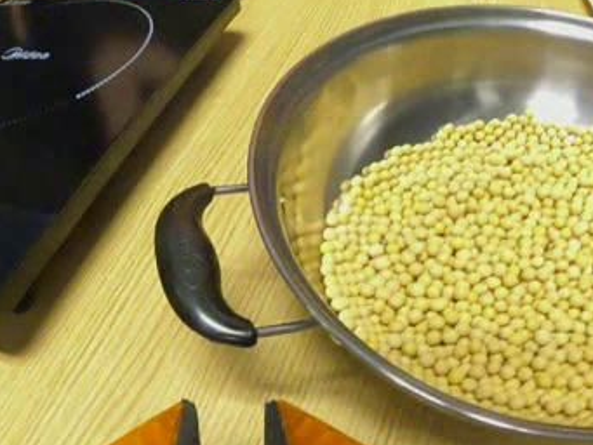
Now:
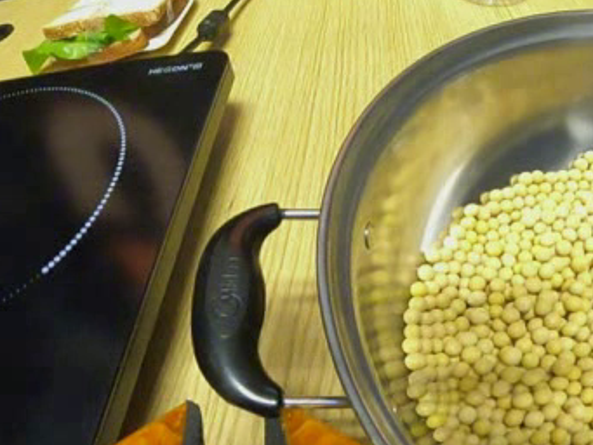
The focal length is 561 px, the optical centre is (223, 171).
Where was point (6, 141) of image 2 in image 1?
[67, 30]
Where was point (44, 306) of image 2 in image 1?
[71, 116]
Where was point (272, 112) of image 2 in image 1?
[264, 43]
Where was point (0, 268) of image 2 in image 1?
[47, 96]
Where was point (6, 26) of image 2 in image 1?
out of view
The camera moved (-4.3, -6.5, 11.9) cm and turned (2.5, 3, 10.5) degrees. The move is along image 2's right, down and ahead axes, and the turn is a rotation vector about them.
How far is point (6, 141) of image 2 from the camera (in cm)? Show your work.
Match in image 1: (67, 30)
Lens distortion: too large to triangulate
Depth by eye ≈ 31.0 cm
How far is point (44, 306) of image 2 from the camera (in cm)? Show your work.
Match in image 1: (71, 116)
Lens distortion: too large to triangulate
Depth by eye ≈ 20.7 cm
